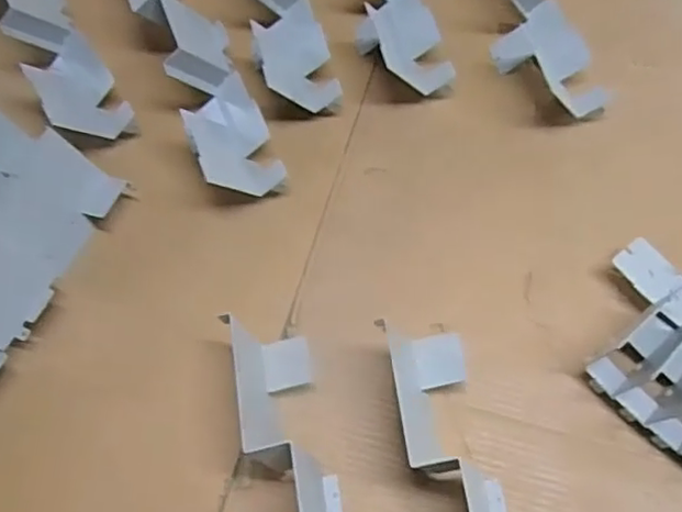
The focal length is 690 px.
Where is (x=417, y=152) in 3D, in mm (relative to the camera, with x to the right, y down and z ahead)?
(76, -102, 679)

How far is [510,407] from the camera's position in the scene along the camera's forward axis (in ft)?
1.90

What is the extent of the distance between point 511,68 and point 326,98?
0.19m

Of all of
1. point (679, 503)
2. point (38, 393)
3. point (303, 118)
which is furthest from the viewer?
point (303, 118)

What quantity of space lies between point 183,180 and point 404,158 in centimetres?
21.8

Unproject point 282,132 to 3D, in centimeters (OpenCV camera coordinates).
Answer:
(-5.9, -12.5, 69.8)

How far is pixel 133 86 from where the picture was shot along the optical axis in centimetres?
69.6

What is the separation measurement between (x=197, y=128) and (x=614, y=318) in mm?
405

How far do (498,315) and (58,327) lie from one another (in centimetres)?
38.8

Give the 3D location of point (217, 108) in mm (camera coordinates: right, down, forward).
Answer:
(-122, -147, 685)

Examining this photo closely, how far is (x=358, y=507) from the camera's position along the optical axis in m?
0.55

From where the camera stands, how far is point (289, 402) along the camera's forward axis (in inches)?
23.03

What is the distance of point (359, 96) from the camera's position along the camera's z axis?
0.71 metres

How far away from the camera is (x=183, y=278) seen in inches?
25.25

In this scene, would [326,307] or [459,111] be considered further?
[459,111]

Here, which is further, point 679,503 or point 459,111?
point 459,111

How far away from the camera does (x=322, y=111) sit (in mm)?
700

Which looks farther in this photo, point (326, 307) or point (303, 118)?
point (303, 118)

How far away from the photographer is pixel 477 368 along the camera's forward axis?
59.2 cm

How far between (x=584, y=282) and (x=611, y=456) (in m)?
0.15

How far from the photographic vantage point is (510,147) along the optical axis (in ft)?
2.21

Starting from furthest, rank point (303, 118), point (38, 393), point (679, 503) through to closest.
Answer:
point (303, 118)
point (38, 393)
point (679, 503)

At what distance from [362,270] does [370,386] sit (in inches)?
4.16
